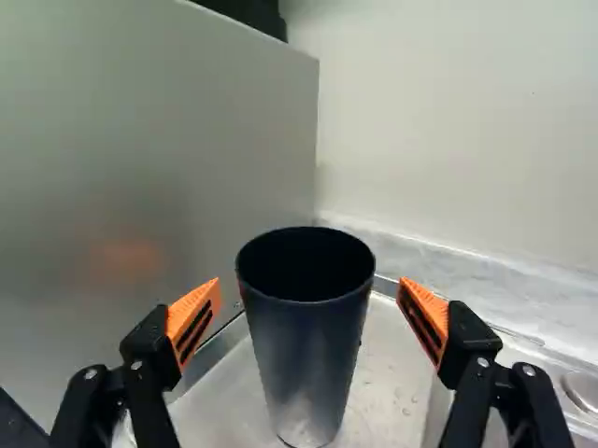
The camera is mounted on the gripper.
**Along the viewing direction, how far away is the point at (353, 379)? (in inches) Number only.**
9.5

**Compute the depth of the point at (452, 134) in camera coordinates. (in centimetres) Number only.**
29.5

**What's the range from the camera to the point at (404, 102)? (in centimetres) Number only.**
31.1

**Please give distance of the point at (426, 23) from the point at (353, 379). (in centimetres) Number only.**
42.9

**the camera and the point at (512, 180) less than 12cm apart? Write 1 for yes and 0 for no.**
0

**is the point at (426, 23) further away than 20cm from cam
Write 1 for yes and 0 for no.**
1

